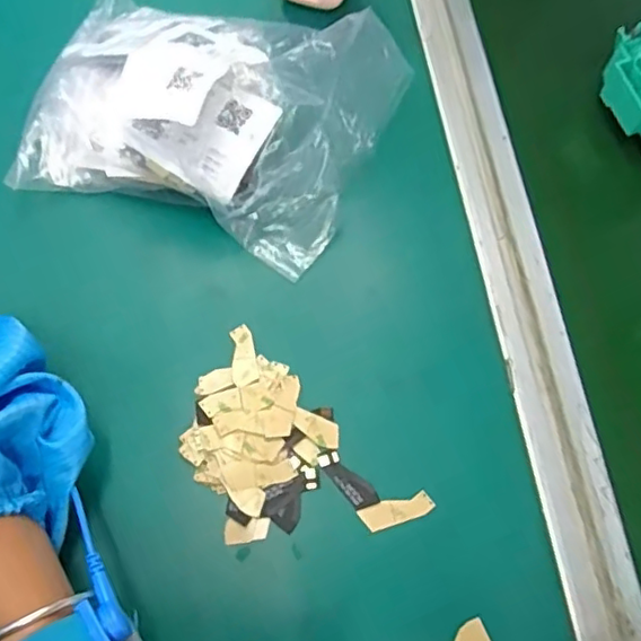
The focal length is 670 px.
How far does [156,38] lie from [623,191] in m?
0.289

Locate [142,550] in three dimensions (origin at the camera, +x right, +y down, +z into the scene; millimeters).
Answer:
(-109, 141, 394)

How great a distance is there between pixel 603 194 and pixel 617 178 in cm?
1.3

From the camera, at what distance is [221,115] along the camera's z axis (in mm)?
371

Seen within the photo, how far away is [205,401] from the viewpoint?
340 millimetres

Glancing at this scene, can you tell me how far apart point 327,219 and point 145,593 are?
24.3cm

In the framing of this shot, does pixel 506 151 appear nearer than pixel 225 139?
No

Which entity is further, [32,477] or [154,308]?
[154,308]

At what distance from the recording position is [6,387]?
28.3 centimetres

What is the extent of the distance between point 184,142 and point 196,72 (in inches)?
1.70

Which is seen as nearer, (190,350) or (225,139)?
(225,139)

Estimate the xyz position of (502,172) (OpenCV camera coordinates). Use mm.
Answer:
(107, -86, 414)

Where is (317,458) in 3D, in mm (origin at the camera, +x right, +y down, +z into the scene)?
(-2, 72, 342)

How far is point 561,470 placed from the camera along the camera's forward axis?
34.6 cm

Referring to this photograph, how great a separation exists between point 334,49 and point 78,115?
0.148 metres

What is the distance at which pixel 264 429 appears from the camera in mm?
337

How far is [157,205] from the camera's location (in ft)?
1.301

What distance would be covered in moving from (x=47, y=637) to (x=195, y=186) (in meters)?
0.231

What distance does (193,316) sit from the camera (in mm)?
410

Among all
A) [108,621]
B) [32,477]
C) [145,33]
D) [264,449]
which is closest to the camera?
[108,621]

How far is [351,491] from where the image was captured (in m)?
0.335

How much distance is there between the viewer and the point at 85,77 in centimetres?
38.2

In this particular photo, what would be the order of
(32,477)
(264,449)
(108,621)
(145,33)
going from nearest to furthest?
(108,621) → (32,477) → (264,449) → (145,33)
